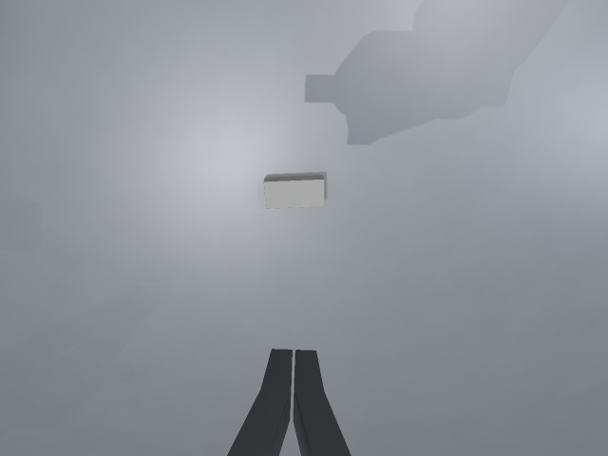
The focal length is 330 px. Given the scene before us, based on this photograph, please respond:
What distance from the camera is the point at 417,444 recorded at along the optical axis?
19.06 inches

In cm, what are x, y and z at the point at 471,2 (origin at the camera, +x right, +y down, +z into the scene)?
(12.7, -17.1, 25.6)

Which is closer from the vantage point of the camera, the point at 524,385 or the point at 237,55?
the point at 237,55

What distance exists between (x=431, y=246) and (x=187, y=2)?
0.999ft

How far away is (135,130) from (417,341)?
0.375 metres

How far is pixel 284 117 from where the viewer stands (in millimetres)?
287

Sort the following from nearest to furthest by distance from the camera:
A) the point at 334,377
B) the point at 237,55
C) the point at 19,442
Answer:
the point at 237,55 → the point at 334,377 → the point at 19,442

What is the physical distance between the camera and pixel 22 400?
0.424m

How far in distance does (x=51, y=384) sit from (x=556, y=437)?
0.690 m

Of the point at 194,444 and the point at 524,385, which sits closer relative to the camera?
the point at 524,385

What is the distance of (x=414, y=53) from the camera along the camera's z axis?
0.270m

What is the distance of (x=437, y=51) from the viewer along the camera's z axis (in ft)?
0.885

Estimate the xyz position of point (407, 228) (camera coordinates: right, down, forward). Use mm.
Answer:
(103, 1, 336)

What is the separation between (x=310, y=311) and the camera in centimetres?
37.7

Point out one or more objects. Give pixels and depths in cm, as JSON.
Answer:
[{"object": "block", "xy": [294, 192], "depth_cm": 30.1}]

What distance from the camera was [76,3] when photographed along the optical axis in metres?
0.247

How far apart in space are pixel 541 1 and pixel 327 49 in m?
0.165

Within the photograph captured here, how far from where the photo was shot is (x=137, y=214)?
32.0 centimetres
